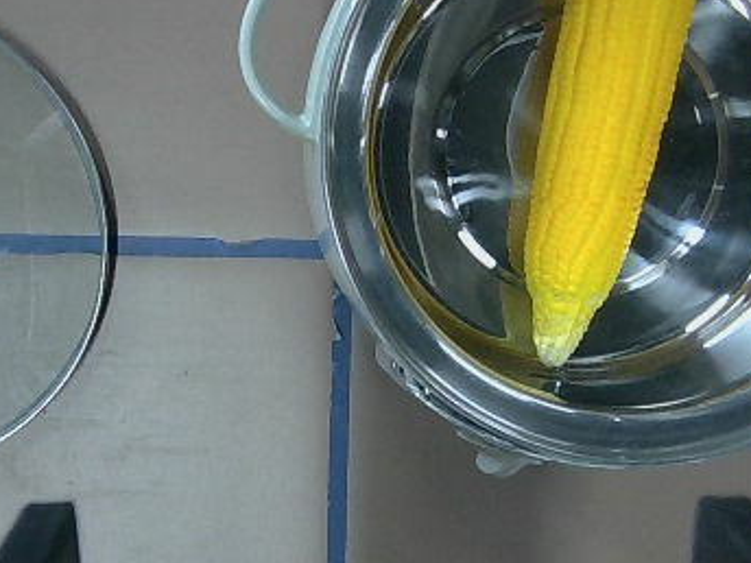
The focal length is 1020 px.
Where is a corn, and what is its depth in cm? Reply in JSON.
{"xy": [629, 5], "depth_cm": 41.3}
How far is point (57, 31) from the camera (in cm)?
49.8
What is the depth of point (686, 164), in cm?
47.4
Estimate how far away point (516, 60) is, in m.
0.475
